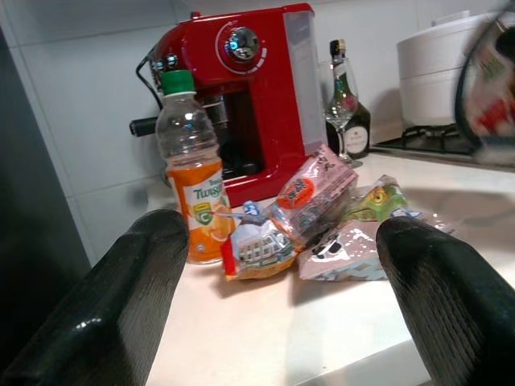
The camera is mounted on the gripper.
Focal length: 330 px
(1) Could you tell me the width of the snack packet, in millimeters? Digits only.
Solution: 48
(2) Now find how far the red coffee machine is from the orange juice bottle. Report lengths in millimeters. Digits only.
Solution: 250
(3) Measure longest side of the snack packet. Report lengths in millimeters. Digits only.
Solution: 71
